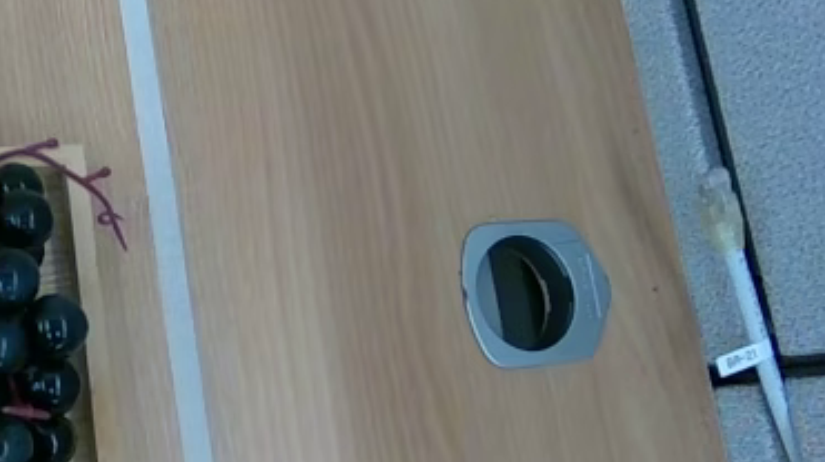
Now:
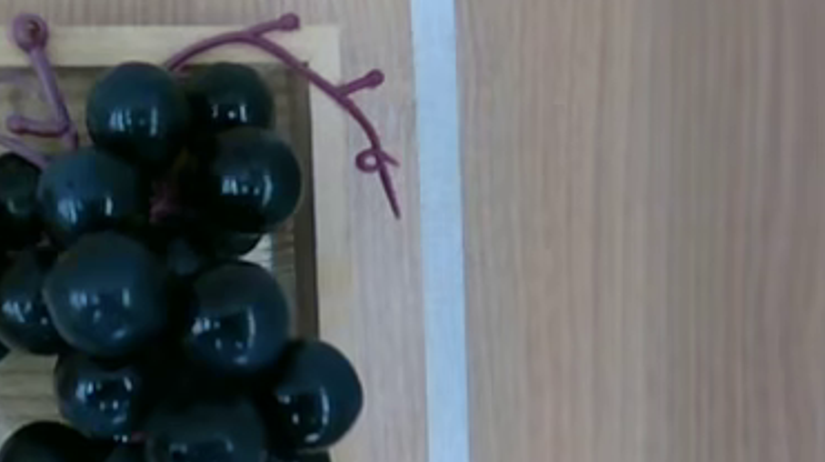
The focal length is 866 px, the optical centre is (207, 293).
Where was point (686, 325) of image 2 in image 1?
[348, 331]
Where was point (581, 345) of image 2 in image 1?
[277, 345]
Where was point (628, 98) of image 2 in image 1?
[287, 191]
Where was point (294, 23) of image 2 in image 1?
[55, 143]
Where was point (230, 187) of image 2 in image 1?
[12, 221]
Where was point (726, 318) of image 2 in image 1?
[376, 327]
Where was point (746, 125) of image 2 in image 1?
[368, 205]
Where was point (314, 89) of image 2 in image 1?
[70, 180]
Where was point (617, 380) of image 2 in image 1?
[305, 369]
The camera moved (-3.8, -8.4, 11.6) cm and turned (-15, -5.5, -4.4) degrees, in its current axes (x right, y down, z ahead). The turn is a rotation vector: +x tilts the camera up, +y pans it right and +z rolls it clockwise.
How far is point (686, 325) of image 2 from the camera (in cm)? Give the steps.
In image 1: (348, 331)
Lens distortion: small
With the camera's turn undone = (348, 331) rotated by (15, 5.5, 4.4) degrees = (445, 114)
Shift in x = 445 − 686 = -241 px
Pixels from centre = 445 − 207 = 238 px
Depth = (focal length × move right − pixels from centre × move ahead) / shift = (866 × (-3.8) − 238 × 11.6) / (-241) = (-3290.8 − 2760.8) / (-241) = -6051.6 / (-241) = 25.1 cm
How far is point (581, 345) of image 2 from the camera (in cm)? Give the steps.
In image 1: (277, 345)
Lens distortion: small
With the camera's turn undone = (277, 345) rotated by (15, 5.5, 4.4) degrees = (369, 124)
Shift in y = 124 − 345 = -221 px
Pixels from centre = 124 − 293 = -169 px
Depth = (focal length × move down − pixels from centre × move ahead) / shift = (866 × (-8.4) − (-169) × 11.6) / (-221) = (-7274.4 − (-1960.4)) / (-221) = -5314 / (-221) = 24.0 cm
